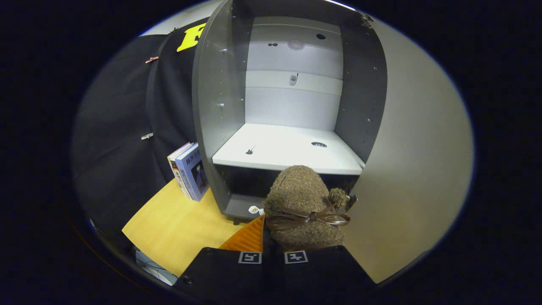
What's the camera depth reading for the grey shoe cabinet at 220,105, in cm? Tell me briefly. About 27.3 cm from the camera.
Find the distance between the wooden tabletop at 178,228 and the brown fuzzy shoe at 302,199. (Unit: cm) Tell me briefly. Around 53.7 cm.
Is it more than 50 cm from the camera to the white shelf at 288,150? no
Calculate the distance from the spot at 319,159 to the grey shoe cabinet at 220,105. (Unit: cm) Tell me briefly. Somewhere around 25.9 cm.
